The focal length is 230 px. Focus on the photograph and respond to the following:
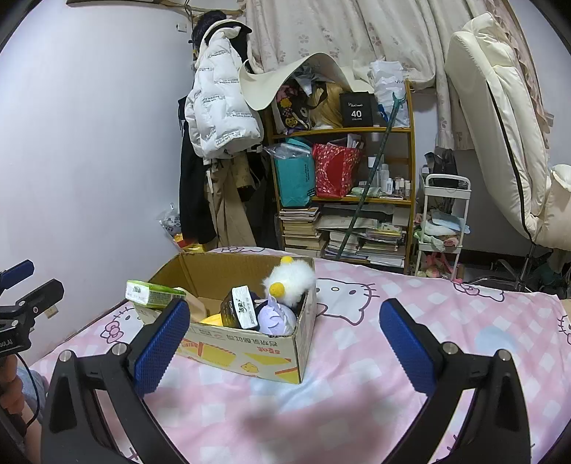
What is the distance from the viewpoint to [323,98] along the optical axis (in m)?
0.892

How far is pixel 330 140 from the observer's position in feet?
3.239

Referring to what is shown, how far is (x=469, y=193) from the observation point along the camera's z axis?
24.28 inches

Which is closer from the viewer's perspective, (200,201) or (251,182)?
(200,201)

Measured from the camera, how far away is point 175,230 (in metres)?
1.139

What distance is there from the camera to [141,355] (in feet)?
0.196

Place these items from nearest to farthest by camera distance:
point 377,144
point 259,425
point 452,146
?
point 259,425, point 452,146, point 377,144

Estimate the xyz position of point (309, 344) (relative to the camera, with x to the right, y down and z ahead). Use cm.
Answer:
(3.5, 16.0, 29.6)

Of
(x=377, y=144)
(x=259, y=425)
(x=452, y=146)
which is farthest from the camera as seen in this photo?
(x=377, y=144)

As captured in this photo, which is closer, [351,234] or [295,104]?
[295,104]

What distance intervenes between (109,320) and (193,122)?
847mm

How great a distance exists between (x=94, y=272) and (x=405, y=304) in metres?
1.309

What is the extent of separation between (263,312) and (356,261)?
0.960 meters

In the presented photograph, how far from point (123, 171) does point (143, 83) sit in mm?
537

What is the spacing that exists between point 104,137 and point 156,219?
56.8 cm

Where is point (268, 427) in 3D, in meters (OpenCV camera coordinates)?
(-0.020, 0.225, 0.190)

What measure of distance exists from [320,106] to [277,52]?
0.528 meters

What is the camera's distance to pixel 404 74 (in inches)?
29.08

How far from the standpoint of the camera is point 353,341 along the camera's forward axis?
29.8cm

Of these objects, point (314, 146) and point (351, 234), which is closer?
point (314, 146)

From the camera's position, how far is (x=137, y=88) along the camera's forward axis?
88.7 cm

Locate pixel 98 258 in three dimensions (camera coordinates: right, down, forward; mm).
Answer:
(-967, 135, 875)

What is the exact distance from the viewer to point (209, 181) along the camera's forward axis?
42.08 inches
